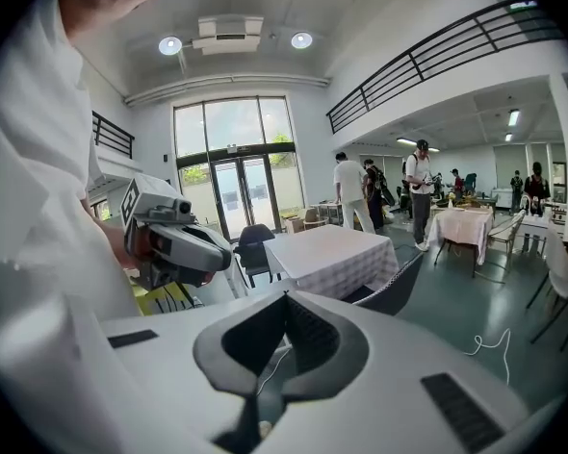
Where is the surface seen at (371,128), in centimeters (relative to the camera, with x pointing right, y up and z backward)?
(209.2, 237.6, -273.9)

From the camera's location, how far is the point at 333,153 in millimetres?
4441

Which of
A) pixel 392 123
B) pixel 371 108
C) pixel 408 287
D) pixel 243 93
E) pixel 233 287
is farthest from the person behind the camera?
pixel 243 93

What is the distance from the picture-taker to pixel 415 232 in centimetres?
193.3

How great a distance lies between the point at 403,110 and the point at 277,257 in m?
3.511

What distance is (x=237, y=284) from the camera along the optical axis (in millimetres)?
816

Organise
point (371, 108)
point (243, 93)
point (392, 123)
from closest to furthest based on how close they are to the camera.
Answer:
point (392, 123), point (371, 108), point (243, 93)

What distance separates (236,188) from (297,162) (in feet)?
6.883

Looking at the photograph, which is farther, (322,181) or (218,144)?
(322,181)

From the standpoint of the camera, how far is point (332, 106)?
387.5cm

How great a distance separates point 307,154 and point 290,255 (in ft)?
13.857

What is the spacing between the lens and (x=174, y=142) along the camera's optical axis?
3.331m

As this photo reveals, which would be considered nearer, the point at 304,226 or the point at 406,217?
the point at 304,226

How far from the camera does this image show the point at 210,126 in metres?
3.544

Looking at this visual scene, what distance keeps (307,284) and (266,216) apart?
396.2 cm

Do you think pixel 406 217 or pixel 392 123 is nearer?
pixel 392 123

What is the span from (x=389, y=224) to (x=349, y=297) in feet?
13.554

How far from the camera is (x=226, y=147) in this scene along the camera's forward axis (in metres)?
3.785

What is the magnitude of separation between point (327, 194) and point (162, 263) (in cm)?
485.1

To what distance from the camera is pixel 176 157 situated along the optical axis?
345.4cm

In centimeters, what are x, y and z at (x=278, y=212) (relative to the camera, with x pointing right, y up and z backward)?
(-17.0, 47.2, -456.1)

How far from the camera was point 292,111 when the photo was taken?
3885 mm

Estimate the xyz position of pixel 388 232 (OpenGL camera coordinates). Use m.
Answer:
(2.560, -0.150, -3.093)
